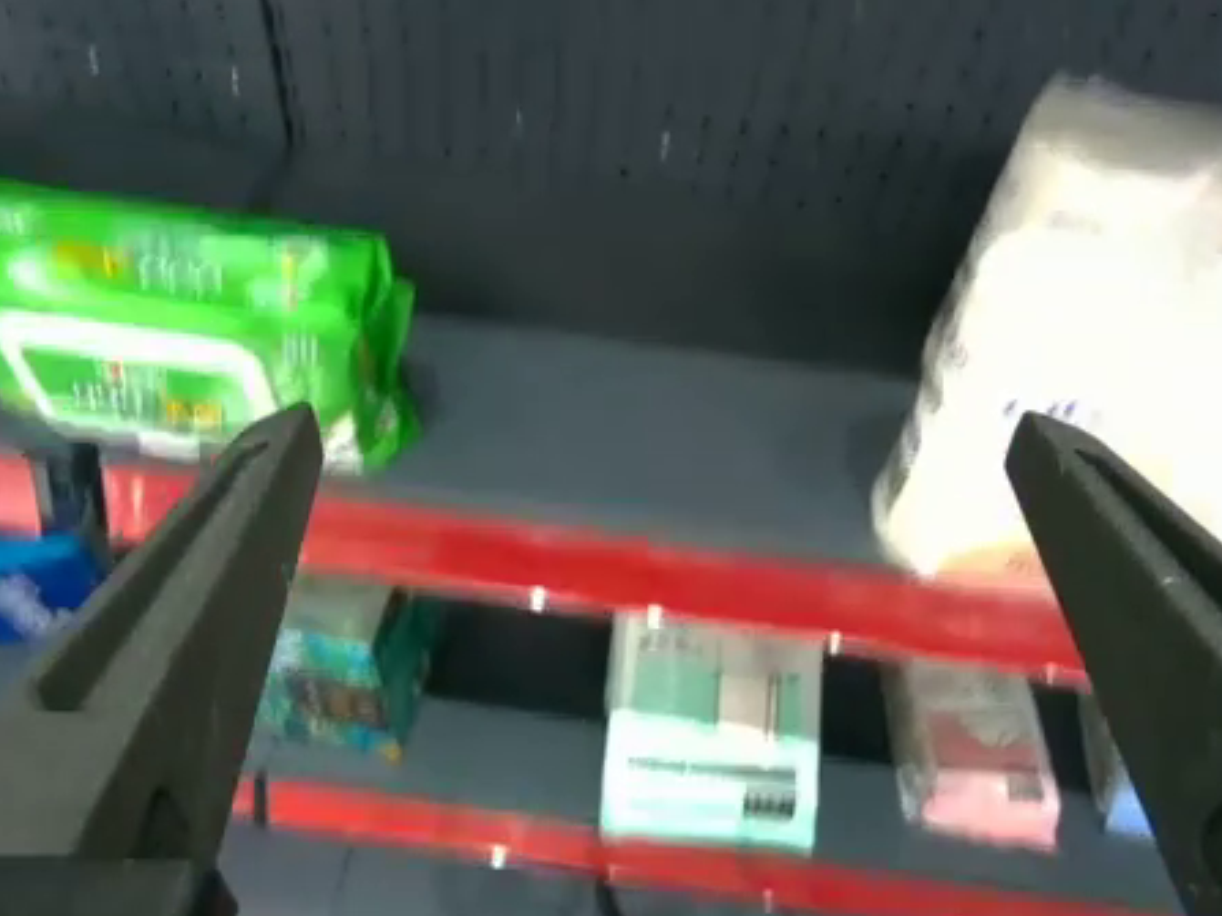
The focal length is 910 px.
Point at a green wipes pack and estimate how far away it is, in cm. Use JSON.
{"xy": [154, 318], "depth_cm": 36.4}
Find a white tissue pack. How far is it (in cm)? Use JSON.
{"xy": [1152, 329], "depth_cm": 30.6}
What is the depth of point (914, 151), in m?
0.57
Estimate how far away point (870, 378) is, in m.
0.52
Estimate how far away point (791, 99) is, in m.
0.56
